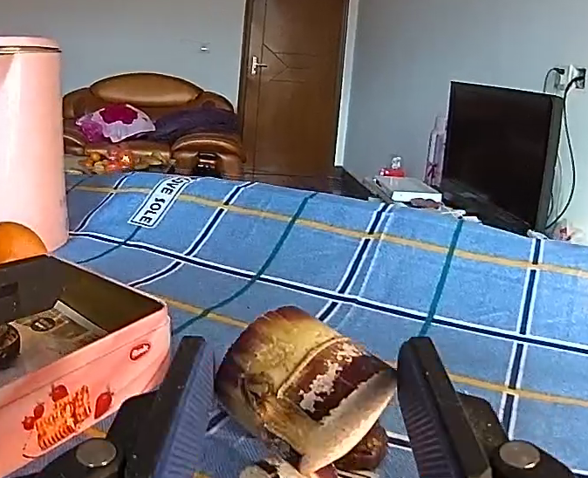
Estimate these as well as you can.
what's the real distance the point at 325,64 to the point at 497,323
Use m. Reply in plain English.
The direct distance between the point at 325,64 and the point at 497,323 works out to 4.35m.
Tell me the distance from the camera to the point at 338,114. Use m. Reply in plain English.
From the lens, the point at 338,114 is about 4.63m away.
How do the point at 249,133 and the point at 471,146 compare, which is closer to the camera? Reply in plain English.
Between the point at 249,133 and the point at 471,146, the one more in the foreground is the point at 471,146.
The point at 497,323 closer than the point at 424,85? (yes/no)
Yes.
Is the point at 325,64 or the point at 117,188 the nearer one? Reply in plain English.
From the camera's viewpoint, the closer of the point at 325,64 and the point at 117,188 is the point at 117,188.
Estimate, in the real 3D scene, the distance from the point at 338,114 to the point at 249,133. Use m. Reply in plain English.
The point at 338,114 and the point at 249,133 sit about 0.80m from each other.
Tell me the distance between the point at 424,85 and the point at 471,146. Use m. Reply in plain English.
A straight line from the point at 424,85 to the point at 471,146 would be 1.05m long.
